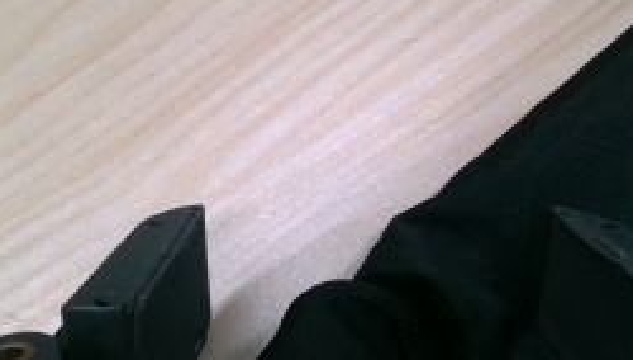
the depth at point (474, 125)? 12.9 centimetres or so.
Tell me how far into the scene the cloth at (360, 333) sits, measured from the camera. 8.8 centimetres or so.
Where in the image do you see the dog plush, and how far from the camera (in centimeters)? This image doesn't seem to have a dog plush in it.
